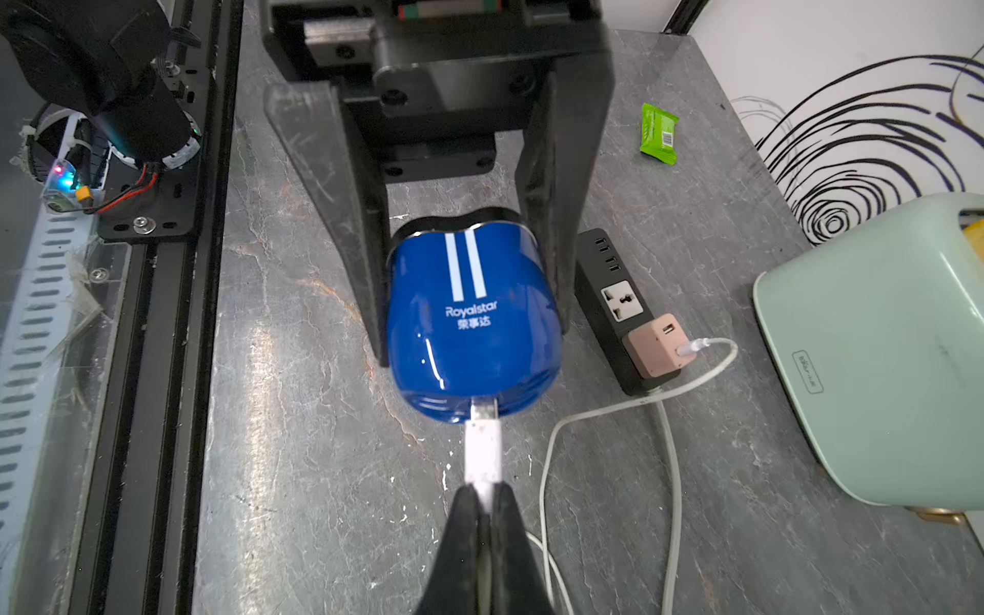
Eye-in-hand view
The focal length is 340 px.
<question>After a 20 centimeters push forward along its pointing axis, is the end effector still shy of the black power strip at 613,304? Write 1 for yes and 0 for no.</question>
<answer>1</answer>
<question>The black power strip at 613,304 right of the gripper? Write 1 for yes and 0 for no.</question>
<answer>1</answer>
